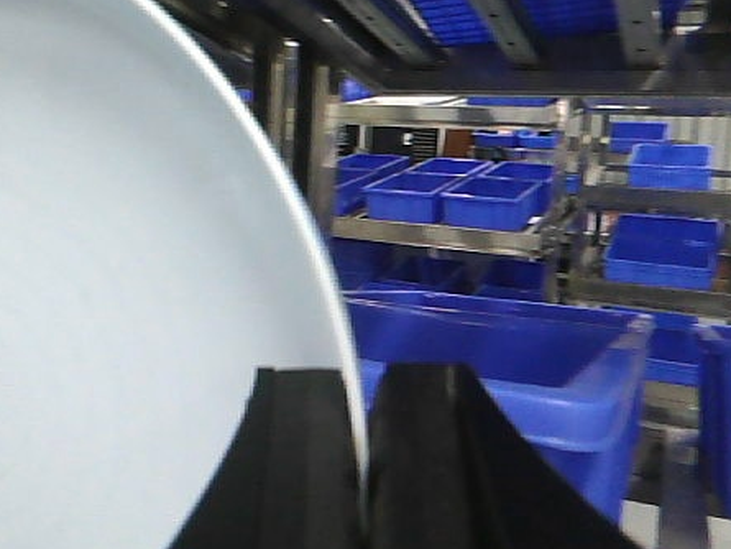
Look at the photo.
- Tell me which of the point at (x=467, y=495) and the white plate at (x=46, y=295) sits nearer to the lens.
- That would be the point at (x=467, y=495).
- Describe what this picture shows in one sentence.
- A large white round-edged object, probably a plate, is close to the camera at the dark gripper fingers, with metal racks holding many blue bins behind it.
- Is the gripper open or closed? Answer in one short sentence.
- The gripper looks closed, with its fingers against the rim of the white object.
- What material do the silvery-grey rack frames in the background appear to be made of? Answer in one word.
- Metal
